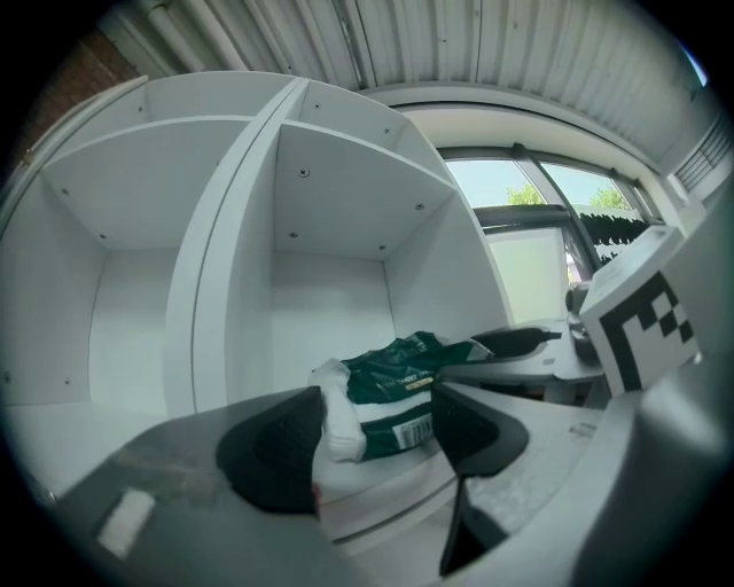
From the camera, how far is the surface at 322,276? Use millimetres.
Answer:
I'd say 340 millimetres.
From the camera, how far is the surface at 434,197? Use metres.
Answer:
The depth is 0.242 metres.
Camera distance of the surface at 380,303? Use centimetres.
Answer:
Estimated at 38.2 centimetres.
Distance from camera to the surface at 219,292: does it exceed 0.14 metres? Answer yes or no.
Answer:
no
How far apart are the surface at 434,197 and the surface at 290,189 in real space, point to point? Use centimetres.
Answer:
Somewhere around 21.0 centimetres.
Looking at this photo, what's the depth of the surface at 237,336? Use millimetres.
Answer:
Depth: 82 millimetres.
